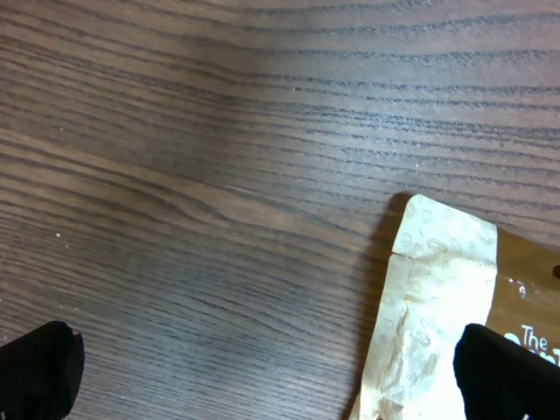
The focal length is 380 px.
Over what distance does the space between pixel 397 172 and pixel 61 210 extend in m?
0.16

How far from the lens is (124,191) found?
0.566 ft

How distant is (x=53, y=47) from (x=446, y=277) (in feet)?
0.64

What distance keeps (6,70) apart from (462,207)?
0.21 meters

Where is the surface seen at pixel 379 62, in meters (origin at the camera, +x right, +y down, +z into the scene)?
(0.042, -0.063, 0.165)

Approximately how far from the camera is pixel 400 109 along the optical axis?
168mm

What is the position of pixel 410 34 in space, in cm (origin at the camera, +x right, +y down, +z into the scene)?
(5.5, -7.4, 16.3)

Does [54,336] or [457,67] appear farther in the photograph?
[457,67]

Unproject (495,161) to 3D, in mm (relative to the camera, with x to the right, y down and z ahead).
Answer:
(95, -21, 173)

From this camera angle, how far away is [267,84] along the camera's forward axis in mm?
165

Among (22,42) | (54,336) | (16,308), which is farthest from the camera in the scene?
(16,308)

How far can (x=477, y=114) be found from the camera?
16.9 centimetres

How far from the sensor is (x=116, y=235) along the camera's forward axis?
176 mm

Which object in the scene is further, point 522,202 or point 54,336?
point 522,202

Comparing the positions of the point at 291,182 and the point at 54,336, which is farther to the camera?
the point at 291,182

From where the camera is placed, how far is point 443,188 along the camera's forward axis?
0.574 feet

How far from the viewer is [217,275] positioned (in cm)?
18.1

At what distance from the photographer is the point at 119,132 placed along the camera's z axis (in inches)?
6.59

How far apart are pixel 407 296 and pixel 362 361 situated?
2.15 inches

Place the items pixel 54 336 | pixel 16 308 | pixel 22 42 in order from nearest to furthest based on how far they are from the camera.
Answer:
1. pixel 54 336
2. pixel 22 42
3. pixel 16 308

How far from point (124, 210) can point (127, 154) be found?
0.03m

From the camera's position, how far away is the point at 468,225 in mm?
168

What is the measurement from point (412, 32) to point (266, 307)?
0.456 feet
